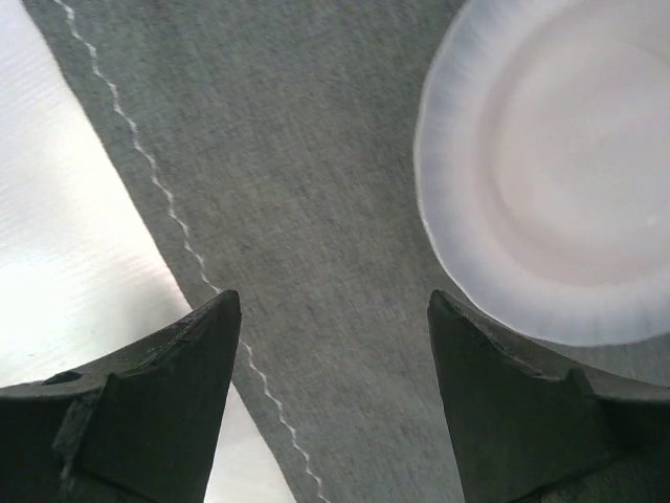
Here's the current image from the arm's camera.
* **camera range gap point column 405, row 390 over point column 483, row 247:** 0.061 m
* **point column 63, row 212 depth estimate:** 0.249 m
* **point column 493, row 352 depth (from camera):** 0.089 m
